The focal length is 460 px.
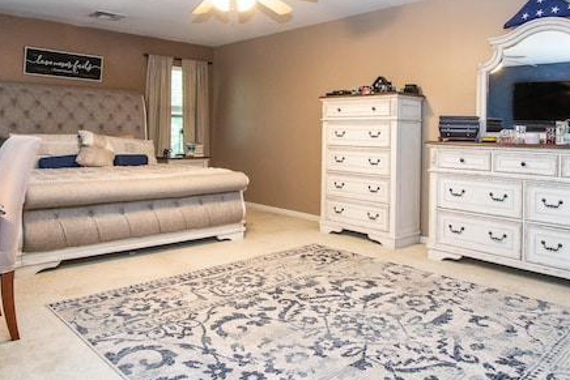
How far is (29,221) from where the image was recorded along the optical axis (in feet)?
11.8

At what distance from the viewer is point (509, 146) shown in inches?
145

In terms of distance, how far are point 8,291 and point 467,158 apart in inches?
138

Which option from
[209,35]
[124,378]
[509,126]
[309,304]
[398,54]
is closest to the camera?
[124,378]

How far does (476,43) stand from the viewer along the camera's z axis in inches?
169

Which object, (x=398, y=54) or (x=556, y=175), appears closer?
(x=556, y=175)

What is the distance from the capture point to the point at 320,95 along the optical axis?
5675 millimetres

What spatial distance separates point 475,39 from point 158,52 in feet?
14.7

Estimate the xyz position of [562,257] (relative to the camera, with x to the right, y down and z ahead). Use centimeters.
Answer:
(205, 50, 342)

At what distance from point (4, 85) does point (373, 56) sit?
430 cm

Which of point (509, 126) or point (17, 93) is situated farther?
point (17, 93)

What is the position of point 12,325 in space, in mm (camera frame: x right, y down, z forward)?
(-1429, 709, 2455)

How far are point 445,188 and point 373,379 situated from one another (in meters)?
2.43

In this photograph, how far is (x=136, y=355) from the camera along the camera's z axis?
2336 mm

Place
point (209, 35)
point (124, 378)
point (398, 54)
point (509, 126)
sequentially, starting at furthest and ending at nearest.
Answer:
point (209, 35), point (398, 54), point (509, 126), point (124, 378)

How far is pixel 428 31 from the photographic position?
15.2ft

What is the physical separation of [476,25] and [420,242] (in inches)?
87.1

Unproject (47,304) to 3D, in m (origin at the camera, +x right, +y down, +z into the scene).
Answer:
(-1.52, 0.73, 2.99)

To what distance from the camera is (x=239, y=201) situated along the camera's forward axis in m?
4.85

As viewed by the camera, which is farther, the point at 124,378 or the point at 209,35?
the point at 209,35

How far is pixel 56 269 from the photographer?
148 inches

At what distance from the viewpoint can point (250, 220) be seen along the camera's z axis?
19.7 feet

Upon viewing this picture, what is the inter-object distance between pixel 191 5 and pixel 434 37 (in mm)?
2630
